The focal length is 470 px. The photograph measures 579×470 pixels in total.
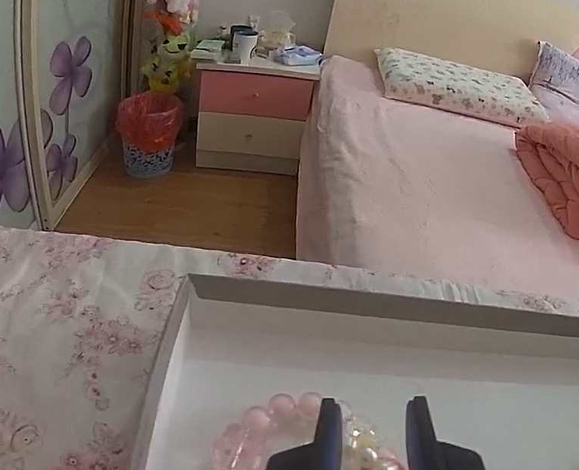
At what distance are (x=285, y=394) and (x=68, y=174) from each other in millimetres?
1685

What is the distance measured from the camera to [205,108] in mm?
1804

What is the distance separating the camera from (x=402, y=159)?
1.213 meters

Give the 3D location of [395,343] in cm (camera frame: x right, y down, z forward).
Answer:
(5.6, 5.8, 24.1)

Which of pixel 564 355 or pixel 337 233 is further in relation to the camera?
pixel 337 233

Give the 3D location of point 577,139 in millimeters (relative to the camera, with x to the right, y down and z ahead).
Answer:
(763, -288, 1082)

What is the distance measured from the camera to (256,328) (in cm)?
23.6

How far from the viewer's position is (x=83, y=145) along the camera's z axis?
1.730m

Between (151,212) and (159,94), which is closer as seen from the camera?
(151,212)

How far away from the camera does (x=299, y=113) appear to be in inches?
70.73

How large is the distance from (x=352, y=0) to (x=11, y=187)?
1468 millimetres

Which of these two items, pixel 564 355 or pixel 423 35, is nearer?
pixel 564 355

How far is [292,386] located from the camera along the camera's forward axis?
21.8cm

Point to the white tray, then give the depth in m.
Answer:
(437, 305), 0.237 m

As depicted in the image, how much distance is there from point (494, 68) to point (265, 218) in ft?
4.052

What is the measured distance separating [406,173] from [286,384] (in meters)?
0.996

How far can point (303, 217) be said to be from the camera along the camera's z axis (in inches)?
53.79

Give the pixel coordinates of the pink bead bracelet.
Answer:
(254, 450)

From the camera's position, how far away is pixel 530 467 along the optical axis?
18.6cm
